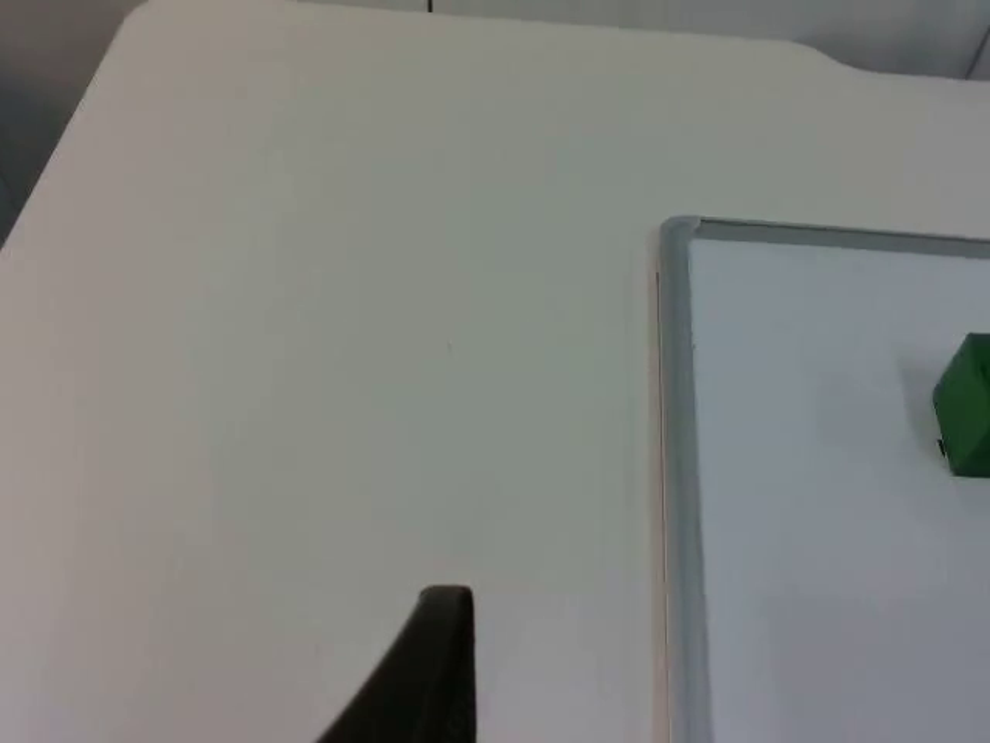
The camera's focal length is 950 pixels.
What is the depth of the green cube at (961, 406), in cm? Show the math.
Real size: about 6.2 cm
Endpoints: (961, 344), (961, 475)
Size in pixels = 475 - 344 = 131 px
Depth = focal length * real size / size in pixels = 950 * 6.2 / 131 = 45.0 cm
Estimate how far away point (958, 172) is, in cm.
59.8
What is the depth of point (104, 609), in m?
0.409
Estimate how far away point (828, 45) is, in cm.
70.2
